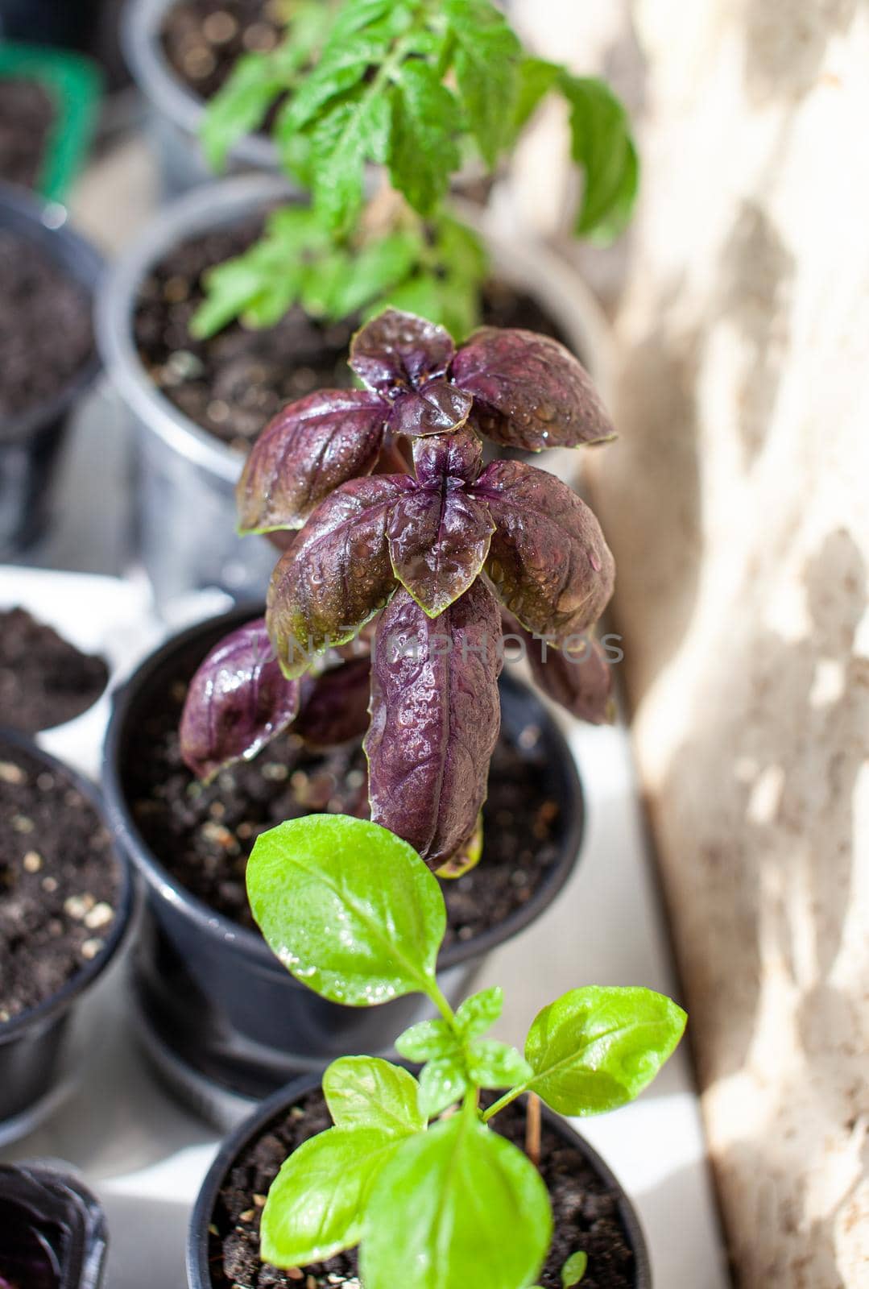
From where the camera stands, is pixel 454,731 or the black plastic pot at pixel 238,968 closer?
pixel 454,731
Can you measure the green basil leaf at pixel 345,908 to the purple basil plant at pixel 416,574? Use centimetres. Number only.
6.6
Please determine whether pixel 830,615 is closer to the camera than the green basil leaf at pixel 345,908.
nope
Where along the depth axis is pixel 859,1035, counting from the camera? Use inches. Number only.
17.4
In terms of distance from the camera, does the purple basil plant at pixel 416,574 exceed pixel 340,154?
nope
